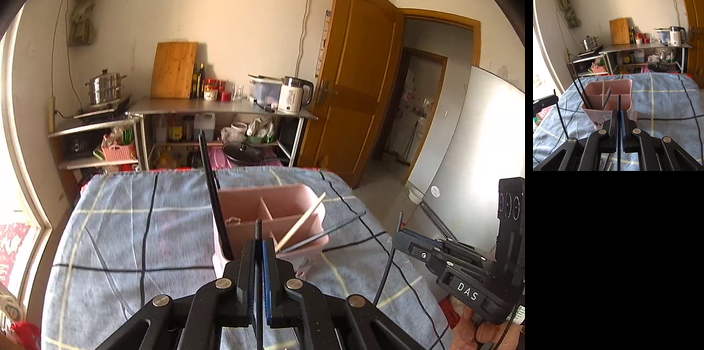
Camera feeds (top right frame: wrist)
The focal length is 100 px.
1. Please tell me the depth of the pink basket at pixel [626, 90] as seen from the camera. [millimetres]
The camera is 294mm from the pink basket at pixel [626, 90].
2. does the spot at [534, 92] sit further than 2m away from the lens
yes
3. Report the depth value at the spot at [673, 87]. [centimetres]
The spot at [673, 87] sits about 41.1cm away.
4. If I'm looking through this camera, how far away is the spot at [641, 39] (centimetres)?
Maybe 129.9cm.
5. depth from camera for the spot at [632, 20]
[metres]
Looks like 1.276m.
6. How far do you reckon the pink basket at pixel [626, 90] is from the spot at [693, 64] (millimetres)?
approx 1335mm
